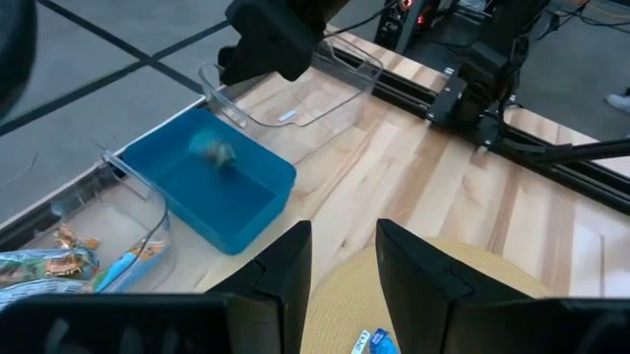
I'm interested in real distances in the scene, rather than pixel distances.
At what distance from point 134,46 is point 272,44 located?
2.344 m

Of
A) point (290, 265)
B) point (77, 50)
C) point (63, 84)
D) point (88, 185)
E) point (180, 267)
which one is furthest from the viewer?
point (77, 50)

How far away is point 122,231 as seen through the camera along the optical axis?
38.5cm

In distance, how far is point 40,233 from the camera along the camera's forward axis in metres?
0.367

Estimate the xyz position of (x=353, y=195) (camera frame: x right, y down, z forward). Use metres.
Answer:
(0.054, 0.022, 0.469)

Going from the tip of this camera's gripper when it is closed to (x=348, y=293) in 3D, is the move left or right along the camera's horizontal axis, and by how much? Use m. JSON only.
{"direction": "right", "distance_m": 0.027}

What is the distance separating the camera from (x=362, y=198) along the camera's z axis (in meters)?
0.469

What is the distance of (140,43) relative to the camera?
2.114 m

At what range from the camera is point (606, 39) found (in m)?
3.021

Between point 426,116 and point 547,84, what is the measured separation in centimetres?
240.9

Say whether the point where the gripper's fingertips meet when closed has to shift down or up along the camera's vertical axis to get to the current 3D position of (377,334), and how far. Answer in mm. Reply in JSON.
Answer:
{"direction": "down", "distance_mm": 147}

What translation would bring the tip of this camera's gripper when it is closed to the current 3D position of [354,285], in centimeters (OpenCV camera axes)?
(3.5, 10.7, 27.0)

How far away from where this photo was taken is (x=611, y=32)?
3.142 meters

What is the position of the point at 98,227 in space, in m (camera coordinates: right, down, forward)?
(-0.265, 0.058, 0.383)

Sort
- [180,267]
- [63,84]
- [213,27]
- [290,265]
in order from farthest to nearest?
[213,27], [63,84], [180,267], [290,265]

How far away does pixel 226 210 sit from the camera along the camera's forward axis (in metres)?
0.422

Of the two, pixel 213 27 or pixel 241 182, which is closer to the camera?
pixel 241 182

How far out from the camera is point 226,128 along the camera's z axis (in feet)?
1.426

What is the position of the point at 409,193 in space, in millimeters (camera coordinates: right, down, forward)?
(141, 20, 486)

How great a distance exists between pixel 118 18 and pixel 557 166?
278.7cm

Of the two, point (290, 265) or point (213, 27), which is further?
point (213, 27)

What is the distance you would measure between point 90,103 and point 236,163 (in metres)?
1.714

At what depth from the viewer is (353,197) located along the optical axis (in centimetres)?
46.8

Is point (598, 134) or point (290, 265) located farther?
point (598, 134)

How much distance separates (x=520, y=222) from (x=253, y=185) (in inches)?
15.81

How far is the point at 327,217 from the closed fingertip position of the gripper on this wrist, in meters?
0.331

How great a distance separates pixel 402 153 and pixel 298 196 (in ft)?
0.659
